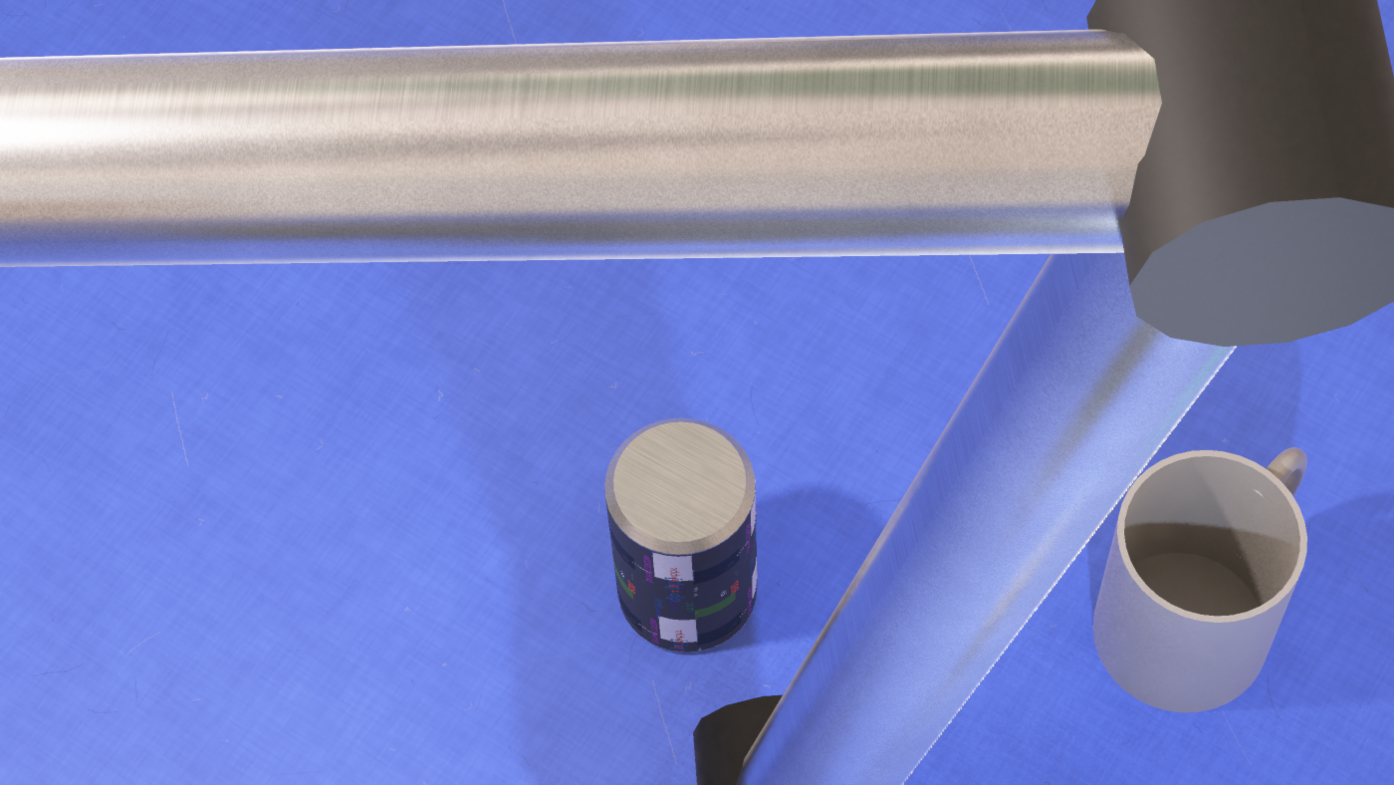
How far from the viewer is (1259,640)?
4.147 ft

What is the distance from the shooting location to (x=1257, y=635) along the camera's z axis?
1255mm

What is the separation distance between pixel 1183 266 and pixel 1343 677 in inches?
27.11

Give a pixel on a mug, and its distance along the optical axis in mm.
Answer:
(1200, 564), 1354 mm

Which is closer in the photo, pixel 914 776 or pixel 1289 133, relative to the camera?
pixel 1289 133

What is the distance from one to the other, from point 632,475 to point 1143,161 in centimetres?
58.6

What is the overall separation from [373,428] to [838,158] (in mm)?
730

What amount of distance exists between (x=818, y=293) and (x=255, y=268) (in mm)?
285

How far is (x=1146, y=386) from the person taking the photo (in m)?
0.77

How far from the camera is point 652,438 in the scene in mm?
1260

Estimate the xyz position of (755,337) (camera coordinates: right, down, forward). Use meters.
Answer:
(0.029, -0.027, 1.420)

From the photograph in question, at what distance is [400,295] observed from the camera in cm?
143.6

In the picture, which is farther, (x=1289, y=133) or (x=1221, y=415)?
(x=1221, y=415)

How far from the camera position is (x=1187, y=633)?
124.3 centimetres

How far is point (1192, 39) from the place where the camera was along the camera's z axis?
0.69 m

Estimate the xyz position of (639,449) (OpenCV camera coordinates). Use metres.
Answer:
(-0.025, 0.025, 1.257)

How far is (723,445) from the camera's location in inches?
49.50

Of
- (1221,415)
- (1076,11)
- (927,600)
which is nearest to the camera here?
(927,600)
